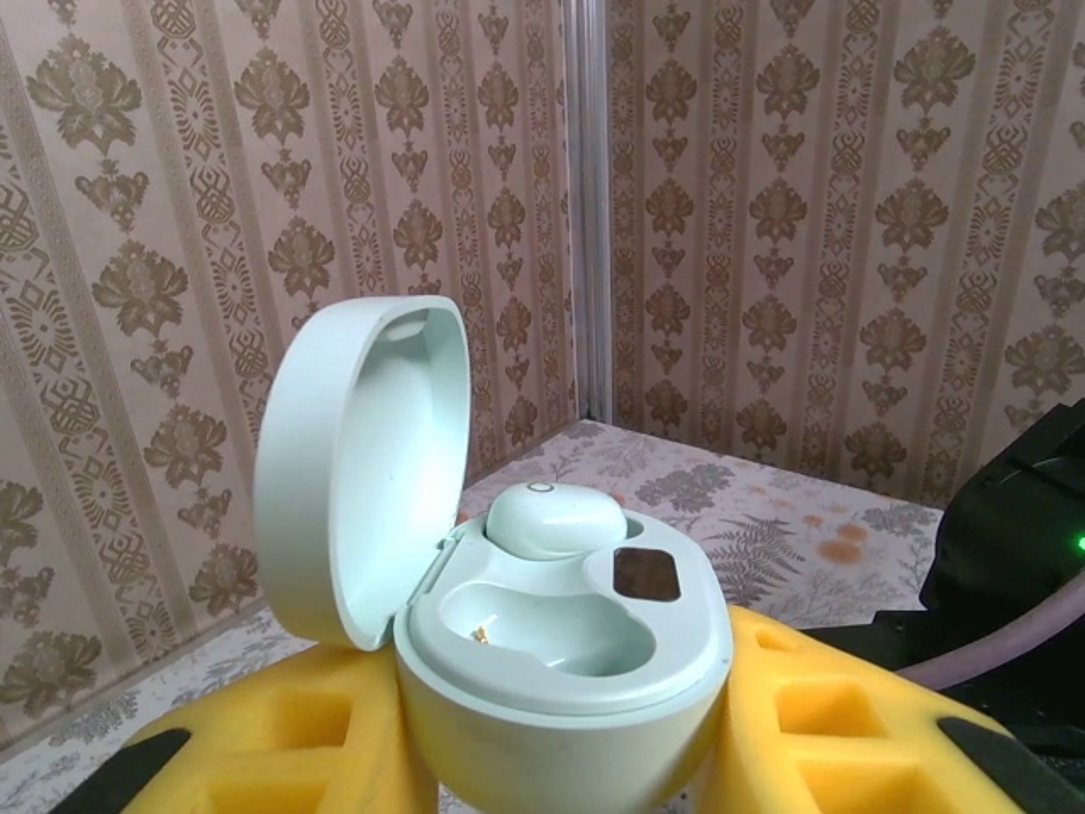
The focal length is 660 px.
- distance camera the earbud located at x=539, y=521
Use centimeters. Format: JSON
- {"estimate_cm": 9.3}
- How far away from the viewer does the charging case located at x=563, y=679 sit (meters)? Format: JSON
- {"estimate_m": 0.064}
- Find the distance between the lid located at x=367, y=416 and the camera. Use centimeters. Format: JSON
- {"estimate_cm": 9.0}
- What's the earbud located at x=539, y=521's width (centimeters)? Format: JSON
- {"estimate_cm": 1.1}
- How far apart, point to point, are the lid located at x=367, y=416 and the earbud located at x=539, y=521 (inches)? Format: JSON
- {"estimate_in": 1.1}
